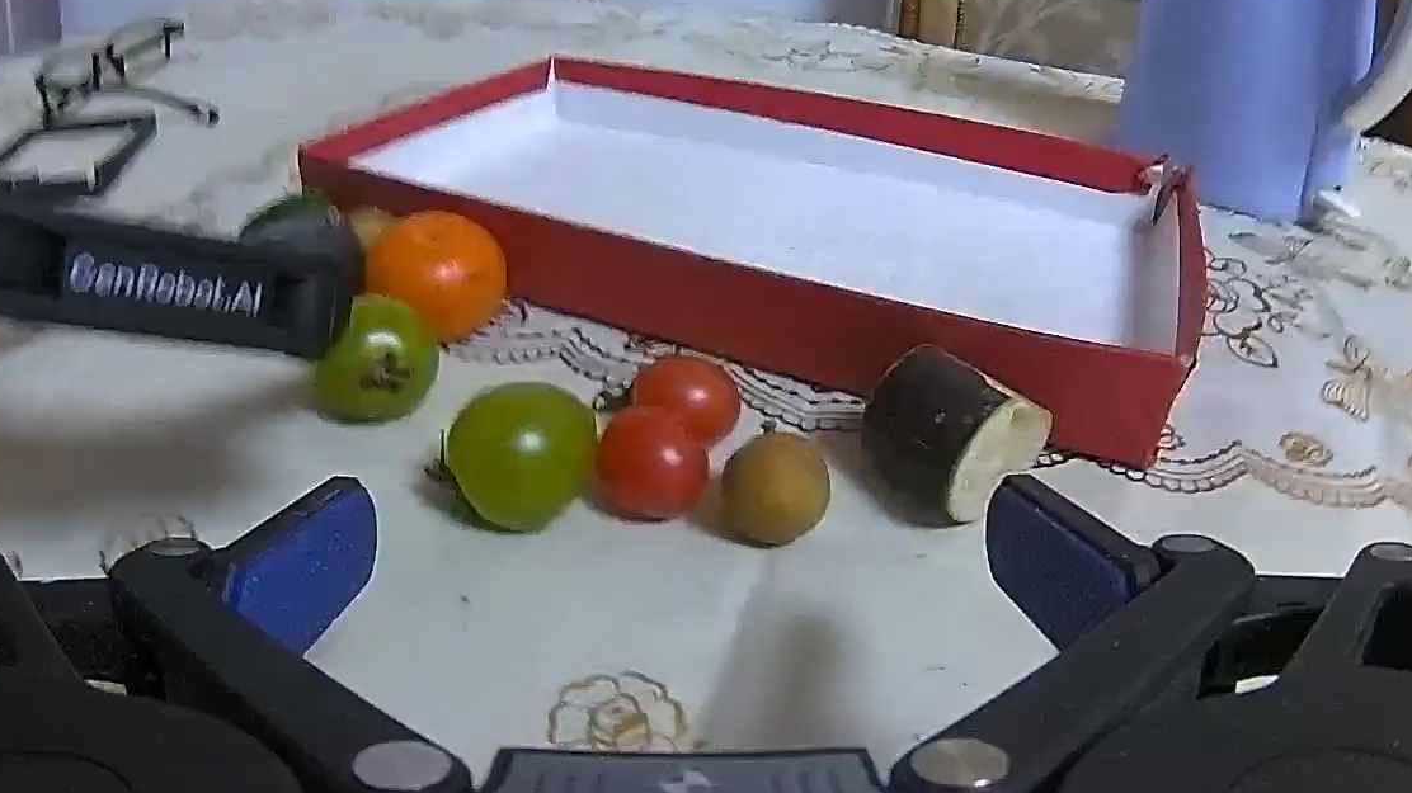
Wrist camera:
Seen from the camera, does reaching the blue kettle from its right put the hand between the small red tomato near 646,458 and the blue kettle?

no

Would the lens need a longer focus distance for the blue kettle than for the small red tomato near 646,458?

yes

Cutting away the image from the top down, is the small red tomato near 646,458 gone before the blue kettle?

no

If a sheet were pulled sideways across the picture so it covered the blue kettle before the small red tomato near 646,458, which side would it come from, right or left?

right

Would a student be correct in claiming the camera is closer to the small red tomato near 646,458 than to the blue kettle?

yes

Using top-left origin pixel coordinates, which of the blue kettle or the small red tomato near 646,458 has the minimum vertical coordinate?

the blue kettle

